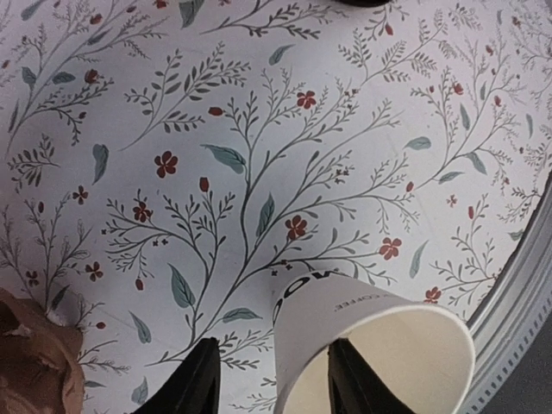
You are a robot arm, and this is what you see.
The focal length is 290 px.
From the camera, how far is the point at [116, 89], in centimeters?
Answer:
17.8
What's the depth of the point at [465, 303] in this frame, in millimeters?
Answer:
215
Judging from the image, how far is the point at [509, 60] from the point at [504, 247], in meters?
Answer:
0.199
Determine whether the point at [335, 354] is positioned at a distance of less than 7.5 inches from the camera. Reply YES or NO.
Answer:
YES
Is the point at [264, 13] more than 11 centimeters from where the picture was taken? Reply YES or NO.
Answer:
YES
